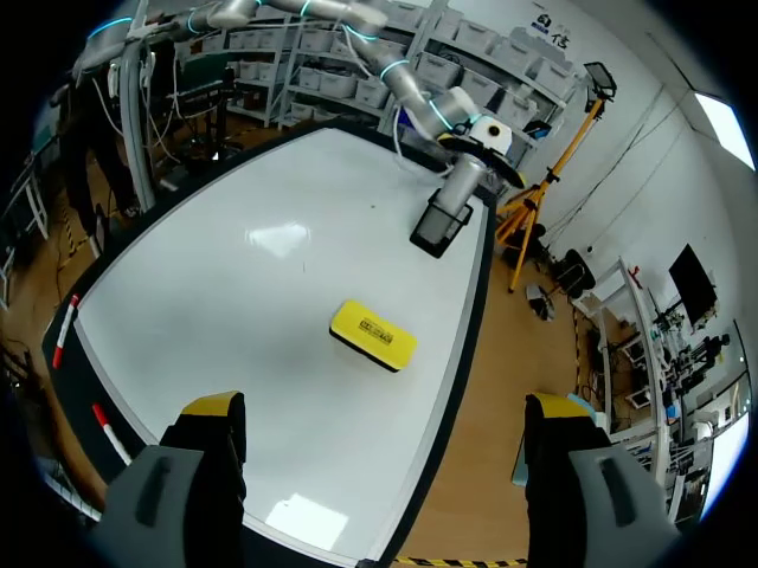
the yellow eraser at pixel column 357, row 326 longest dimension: 11cm
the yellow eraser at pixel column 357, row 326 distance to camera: 31cm
